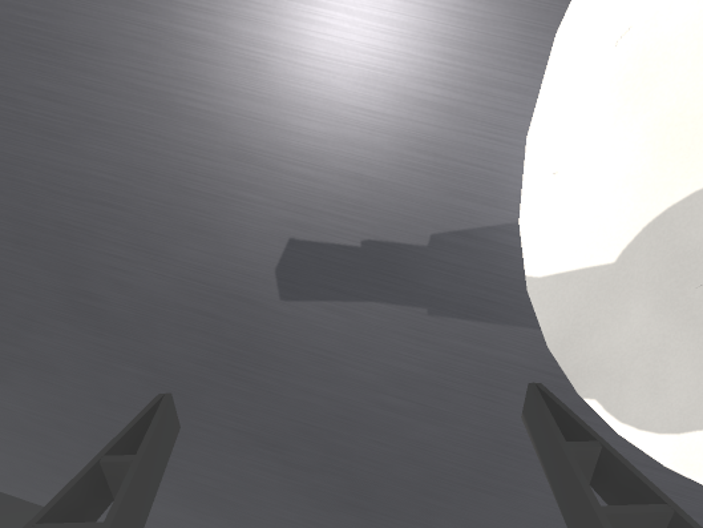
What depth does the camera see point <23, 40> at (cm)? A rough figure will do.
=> 13 cm.
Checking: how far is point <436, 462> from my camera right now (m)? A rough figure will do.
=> 0.20 m.
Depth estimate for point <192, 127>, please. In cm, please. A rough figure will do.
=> 14 cm.
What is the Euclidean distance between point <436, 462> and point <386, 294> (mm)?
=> 90 mm.
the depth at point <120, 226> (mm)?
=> 164 mm.
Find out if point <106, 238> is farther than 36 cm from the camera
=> No.
